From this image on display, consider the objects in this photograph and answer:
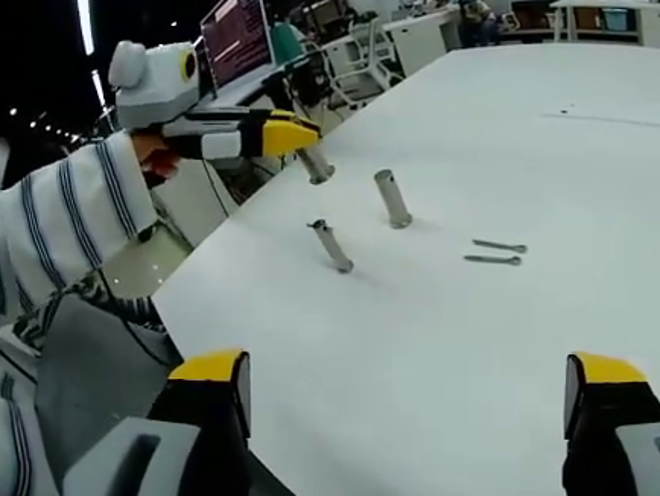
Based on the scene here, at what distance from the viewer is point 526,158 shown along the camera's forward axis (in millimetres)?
336

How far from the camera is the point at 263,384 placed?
0.274 m

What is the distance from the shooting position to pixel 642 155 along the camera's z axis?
238 mm

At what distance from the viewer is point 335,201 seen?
1.487 feet

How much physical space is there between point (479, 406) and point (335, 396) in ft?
0.359

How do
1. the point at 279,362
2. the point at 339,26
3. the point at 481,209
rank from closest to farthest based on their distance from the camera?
the point at 279,362 → the point at 481,209 → the point at 339,26

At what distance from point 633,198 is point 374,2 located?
243.56 inches

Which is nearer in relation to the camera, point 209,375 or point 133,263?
point 209,375

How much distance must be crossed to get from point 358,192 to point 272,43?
15.46 inches

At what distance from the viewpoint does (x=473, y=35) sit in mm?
2838

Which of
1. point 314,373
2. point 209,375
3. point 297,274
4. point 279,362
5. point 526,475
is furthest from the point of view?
point 297,274

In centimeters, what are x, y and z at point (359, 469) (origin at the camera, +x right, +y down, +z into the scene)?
(1.2, 15.3, 18.4)

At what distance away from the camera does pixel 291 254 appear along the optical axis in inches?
15.89

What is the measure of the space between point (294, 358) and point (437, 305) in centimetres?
13.6

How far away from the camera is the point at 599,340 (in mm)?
160

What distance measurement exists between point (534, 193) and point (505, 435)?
0.821 ft

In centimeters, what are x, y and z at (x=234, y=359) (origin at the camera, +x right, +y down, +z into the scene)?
(-3.5, 4.0, 10.8)

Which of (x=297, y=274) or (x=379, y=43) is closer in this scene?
(x=297, y=274)

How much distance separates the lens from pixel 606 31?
2343mm

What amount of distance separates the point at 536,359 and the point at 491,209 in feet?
0.582

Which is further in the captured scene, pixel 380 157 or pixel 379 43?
pixel 379 43

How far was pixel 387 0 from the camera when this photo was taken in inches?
181.78

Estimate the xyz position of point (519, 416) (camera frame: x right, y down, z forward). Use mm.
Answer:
(113, 112, 160)
